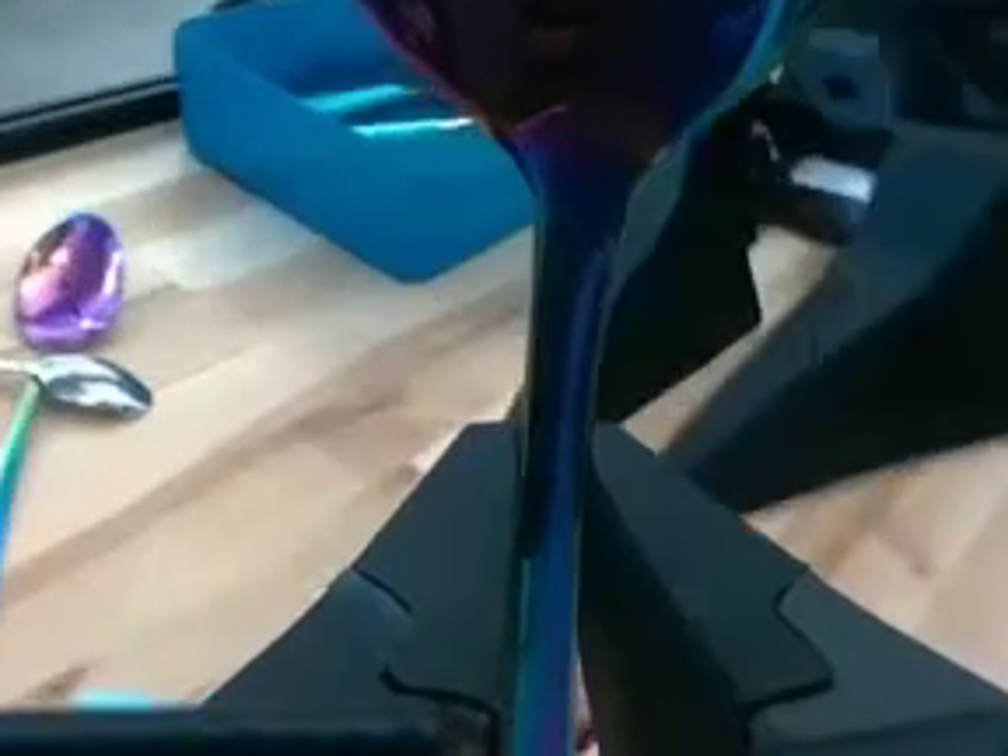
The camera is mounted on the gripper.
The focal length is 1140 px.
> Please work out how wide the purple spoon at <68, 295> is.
~1.6 in.
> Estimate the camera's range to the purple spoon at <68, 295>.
~18.1 in.
